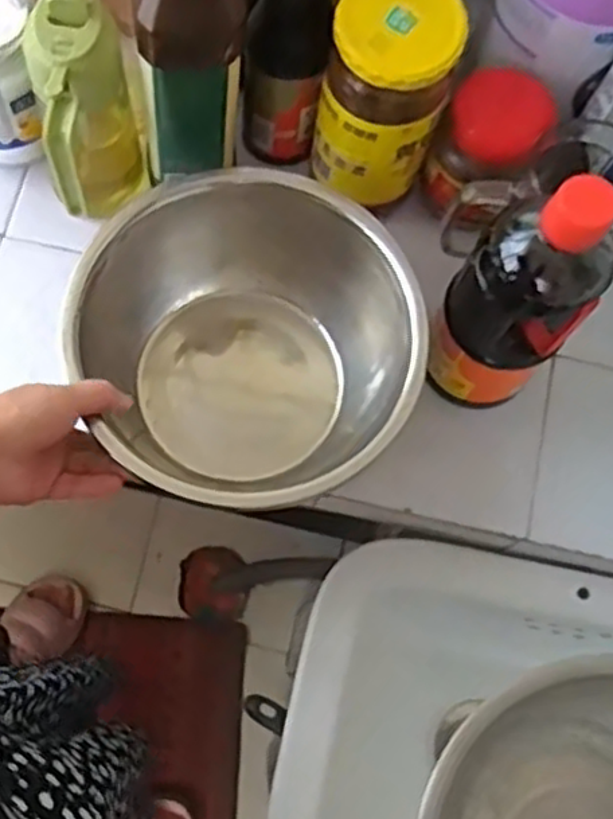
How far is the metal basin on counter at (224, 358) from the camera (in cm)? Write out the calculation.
Opposite edges: (62, 338), (428, 338)
Real size ≈ 26.4 cm
Size in the image = 428 − 62 = 366 px
Focal length ≈ 830 px
Distance = focal length × real size ÷ size in the image = 830 × 26.4 ÷ 366 = 59.9 cm
